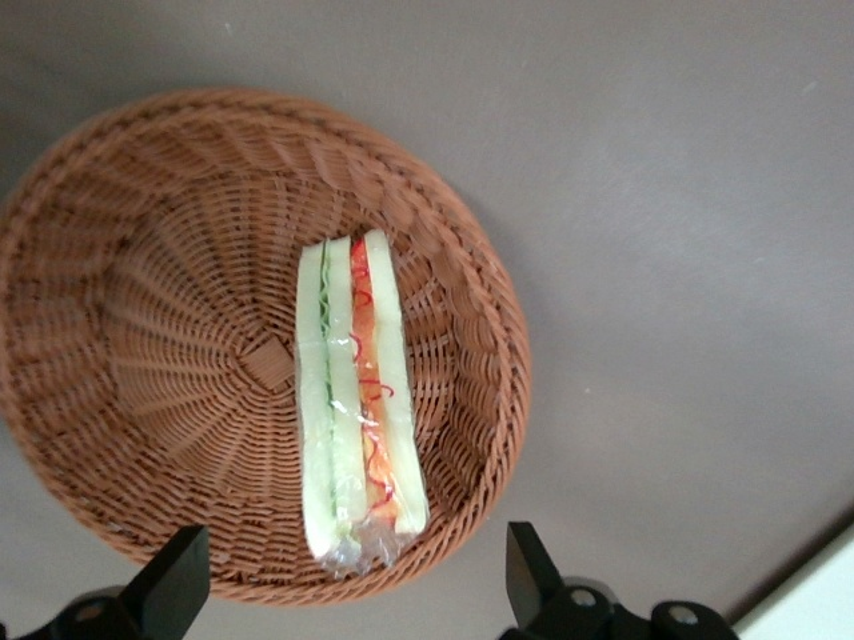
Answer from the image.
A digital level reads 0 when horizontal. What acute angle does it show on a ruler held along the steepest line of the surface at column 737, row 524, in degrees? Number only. 0
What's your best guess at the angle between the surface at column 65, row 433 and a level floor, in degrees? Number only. 61
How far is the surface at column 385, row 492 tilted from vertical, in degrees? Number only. 53
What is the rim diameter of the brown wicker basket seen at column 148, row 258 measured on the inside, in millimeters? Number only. 272
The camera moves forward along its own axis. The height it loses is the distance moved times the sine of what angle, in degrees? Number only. 72
